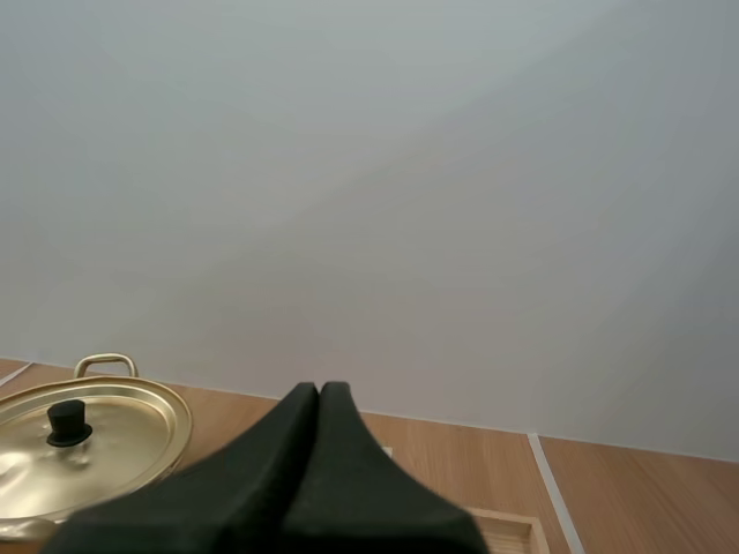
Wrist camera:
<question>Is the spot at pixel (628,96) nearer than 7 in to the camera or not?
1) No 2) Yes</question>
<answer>1</answer>
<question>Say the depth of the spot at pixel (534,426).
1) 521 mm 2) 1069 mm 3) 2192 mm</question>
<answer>1</answer>
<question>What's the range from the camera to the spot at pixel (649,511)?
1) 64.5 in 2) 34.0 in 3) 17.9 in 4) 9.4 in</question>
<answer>3</answer>
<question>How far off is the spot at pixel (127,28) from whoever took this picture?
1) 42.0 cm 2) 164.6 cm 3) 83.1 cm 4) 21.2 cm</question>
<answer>1</answer>
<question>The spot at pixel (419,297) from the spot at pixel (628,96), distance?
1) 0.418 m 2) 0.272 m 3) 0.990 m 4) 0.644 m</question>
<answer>2</answer>
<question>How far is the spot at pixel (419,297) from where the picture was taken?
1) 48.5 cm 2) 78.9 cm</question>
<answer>1</answer>
